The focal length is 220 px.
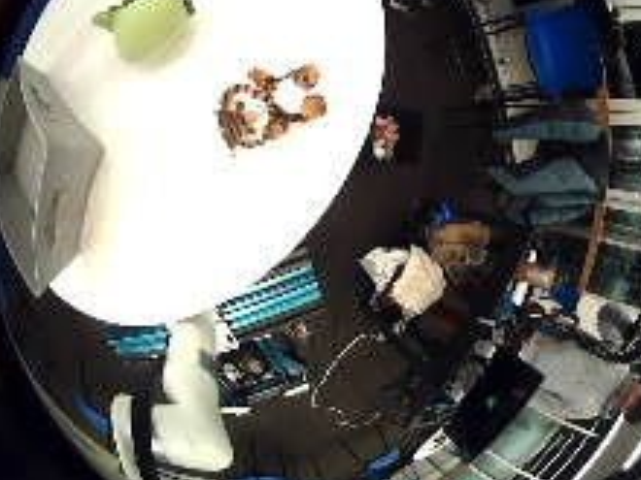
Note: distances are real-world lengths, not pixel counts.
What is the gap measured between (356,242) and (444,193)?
804mm

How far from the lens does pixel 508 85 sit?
3.836 ft

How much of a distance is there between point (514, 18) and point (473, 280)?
1803 mm

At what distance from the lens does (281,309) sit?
1.748ft

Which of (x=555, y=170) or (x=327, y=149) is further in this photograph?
(x=555, y=170)

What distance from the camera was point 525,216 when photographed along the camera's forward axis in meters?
0.900

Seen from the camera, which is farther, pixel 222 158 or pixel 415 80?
pixel 415 80

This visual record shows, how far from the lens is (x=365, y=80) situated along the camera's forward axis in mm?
344

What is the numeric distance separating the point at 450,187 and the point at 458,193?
0.423 ft

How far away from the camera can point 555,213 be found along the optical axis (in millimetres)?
749

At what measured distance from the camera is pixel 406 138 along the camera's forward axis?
1084 millimetres

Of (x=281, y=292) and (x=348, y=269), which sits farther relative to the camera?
(x=348, y=269)

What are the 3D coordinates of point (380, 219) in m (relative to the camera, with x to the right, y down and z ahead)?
(0.369, -0.121, 1.318)

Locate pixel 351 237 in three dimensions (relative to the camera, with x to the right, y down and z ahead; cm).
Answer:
(17.8, -1.5, 129.1)

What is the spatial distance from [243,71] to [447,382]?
1089 mm

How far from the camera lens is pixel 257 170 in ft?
1.176

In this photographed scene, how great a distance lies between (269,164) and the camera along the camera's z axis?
14.18 inches
